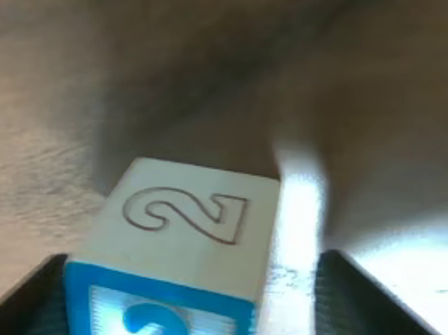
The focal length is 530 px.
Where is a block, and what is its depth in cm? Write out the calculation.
Position in the image: (165, 274)
Edges: (66, 264), (260, 296)
Span in the image = sqrt((260 - 66)**2 + (296 - 264)**2) = 197 px
True span ~ 2.9 cm
Depth = focal length * true span / span in the image = 530 * 2.9 / 197 = 7.8 cm
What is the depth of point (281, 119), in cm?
9.3
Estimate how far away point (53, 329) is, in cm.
7.7
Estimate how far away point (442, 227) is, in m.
0.09
